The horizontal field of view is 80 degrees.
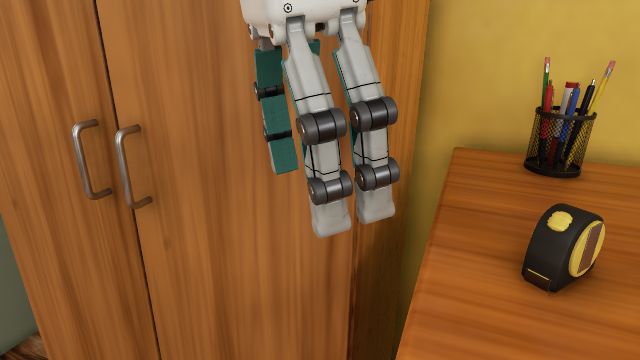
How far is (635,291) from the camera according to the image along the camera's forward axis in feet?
1.102

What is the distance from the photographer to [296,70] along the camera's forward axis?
0.187 meters

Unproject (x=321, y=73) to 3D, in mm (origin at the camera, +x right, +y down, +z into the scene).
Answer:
(1, -54, 192)

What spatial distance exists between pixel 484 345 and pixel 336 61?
0.740 feet

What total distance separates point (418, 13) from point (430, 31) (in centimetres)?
14.0

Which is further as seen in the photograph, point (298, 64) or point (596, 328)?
point (596, 328)

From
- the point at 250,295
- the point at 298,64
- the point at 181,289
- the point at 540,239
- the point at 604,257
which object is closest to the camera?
the point at 298,64

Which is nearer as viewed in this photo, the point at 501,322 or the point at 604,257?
the point at 501,322

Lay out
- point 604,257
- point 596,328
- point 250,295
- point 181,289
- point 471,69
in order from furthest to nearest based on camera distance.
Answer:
1. point 471,69
2. point 181,289
3. point 250,295
4. point 604,257
5. point 596,328

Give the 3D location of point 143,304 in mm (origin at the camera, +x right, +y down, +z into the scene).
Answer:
(-284, 200, 614)

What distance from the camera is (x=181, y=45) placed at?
422 millimetres

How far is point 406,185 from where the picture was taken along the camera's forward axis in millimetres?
763

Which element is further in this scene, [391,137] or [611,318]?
[391,137]

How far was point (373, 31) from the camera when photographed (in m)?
0.368

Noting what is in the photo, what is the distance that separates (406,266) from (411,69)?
19.21 inches

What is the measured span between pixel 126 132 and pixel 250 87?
17.7 cm

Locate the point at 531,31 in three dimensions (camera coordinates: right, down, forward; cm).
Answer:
(36.4, -25.6, 65.9)

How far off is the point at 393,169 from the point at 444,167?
2.064 ft

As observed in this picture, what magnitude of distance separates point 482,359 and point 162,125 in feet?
1.367

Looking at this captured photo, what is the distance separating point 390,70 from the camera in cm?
46.5

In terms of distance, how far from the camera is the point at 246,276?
1.658 ft

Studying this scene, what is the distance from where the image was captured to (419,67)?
2.254ft

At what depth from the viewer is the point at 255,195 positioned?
454mm
